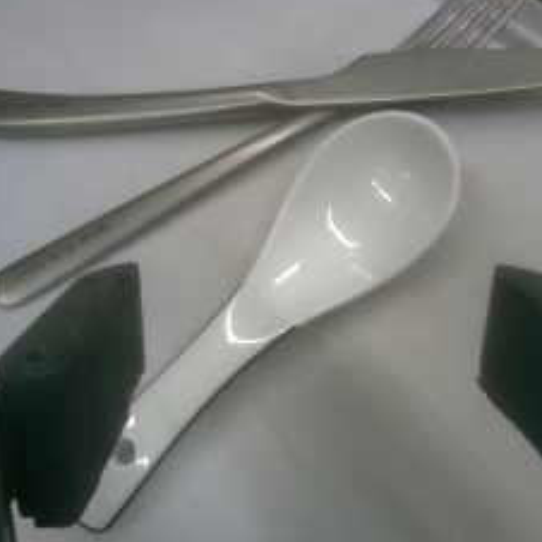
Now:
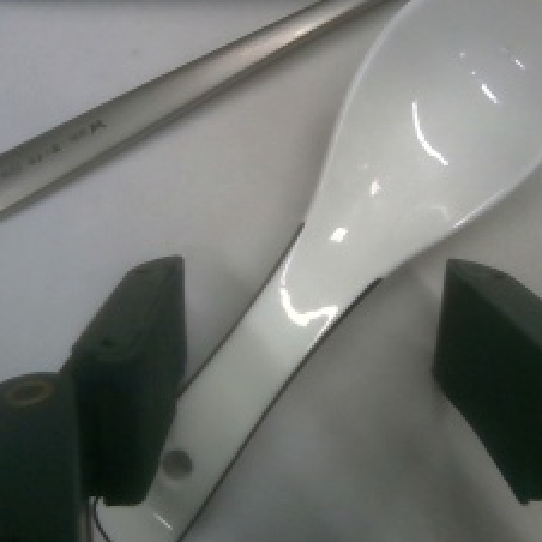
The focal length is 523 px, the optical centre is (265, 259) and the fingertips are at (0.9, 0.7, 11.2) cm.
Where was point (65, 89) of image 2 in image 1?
[79, 204]
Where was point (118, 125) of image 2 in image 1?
[117, 228]
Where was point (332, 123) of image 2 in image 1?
[274, 217]
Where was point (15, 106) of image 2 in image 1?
[41, 218]
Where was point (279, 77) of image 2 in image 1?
[239, 186]
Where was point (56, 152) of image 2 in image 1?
[70, 250]
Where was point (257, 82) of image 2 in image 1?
[223, 191]
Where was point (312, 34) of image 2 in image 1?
[265, 153]
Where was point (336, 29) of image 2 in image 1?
[284, 148]
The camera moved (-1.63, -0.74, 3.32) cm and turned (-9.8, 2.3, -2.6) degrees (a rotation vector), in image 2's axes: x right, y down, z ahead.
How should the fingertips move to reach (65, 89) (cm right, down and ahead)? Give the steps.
Match in image 1: (79, 204)
Lens distortion: small
Corrected for the turn = (79, 204) rotated by (9.8, -2.3, 2.6) degrees = (53, 100)
Disparity in x = 53 - 65 = -12 px
Pixels from centre = 53 - 265 = -212 px
Depth = (focal length * move right - pixels from centre * move ahead) / disparity = (523 * (-1.63) - (-212) * 3.32) / (-12) = (-852.49 - (-703.84)) / (-12) = -148.65 / (-12) = 12.4 cm
Right of the camera = (x - centre x) * depth / focal length = (65 - 265) * 12.4 / 523 = -4.7 cm
Down from the camera = (y - centre y) * depth / focal length = (89 - 259) * 12.4 / 523 = -4.0 cm
Offset = (right, down, depth) - fingertips = (-4.7, -4.0, 12.4) - (0.9, 0.7, 11.2) = (-5.6, -4.7, 1.2) cm
Between the fingers? no
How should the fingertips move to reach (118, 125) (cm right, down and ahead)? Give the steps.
Match in image 1: (117, 228)
Lens distortion: small
Corrected for the turn = (117, 228) rotated by (9.8, -2.3, 2.6) degrees = (93, 128)
Disparity in x = 93 - 118 = -25 px
Pixels from centre = 93 - 265 = -172 px
Depth = (focal length * move right - pixels from centre * move ahead) / disparity = (523 * (-1.63) - (-172) * 3.32) / (-25) = (-852.49 - (-571.04)) / (-25) = -281.45 / (-25) = 11.3 cm
Right of the camera = (x - centre x) * depth / focal length = (118 - 265) * 11.3 / 523 = -3.2 cm
Down from the camera = (y - centre y) * depth / focal length = (125 - 259) * 11.3 / 523 = -2.9 cm
Offset = (right, down, depth) - fingertips = (-3.2, -2.9, 11.3) - (0.9, 0.7, 11.2) = (-4.1, -3.6, 0.1) cm
Between the fingers? no
